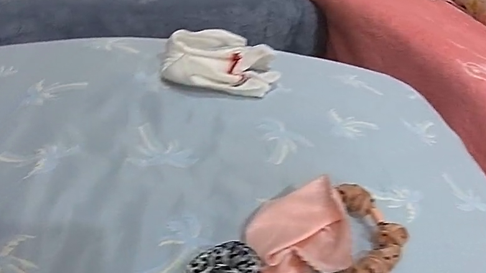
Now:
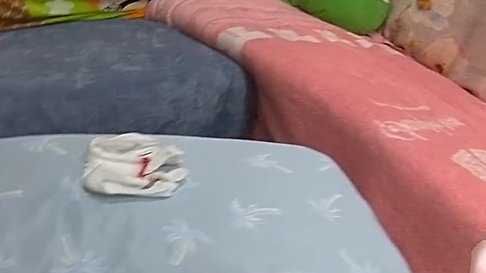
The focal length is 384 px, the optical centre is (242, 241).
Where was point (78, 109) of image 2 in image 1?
[143, 24]
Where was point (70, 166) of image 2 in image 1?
[143, 62]
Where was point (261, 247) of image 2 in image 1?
[365, 157]
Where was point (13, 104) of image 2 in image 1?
[71, 15]
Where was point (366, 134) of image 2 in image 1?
[449, 72]
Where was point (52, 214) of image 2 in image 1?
[125, 105]
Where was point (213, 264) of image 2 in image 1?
[315, 168]
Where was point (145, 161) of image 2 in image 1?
[235, 59]
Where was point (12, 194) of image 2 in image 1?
[75, 86]
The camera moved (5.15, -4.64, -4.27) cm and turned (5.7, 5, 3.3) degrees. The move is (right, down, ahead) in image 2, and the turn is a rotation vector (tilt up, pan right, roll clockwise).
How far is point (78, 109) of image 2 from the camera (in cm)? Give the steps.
Same point in image 1: (143, 24)
Lens distortion: too large to triangulate
Estimated depth ≈ 51.5 cm
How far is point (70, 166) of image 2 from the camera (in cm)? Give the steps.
Same point in image 1: (143, 62)
Lens distortion: too large to triangulate
Estimated depth ≈ 36.0 cm
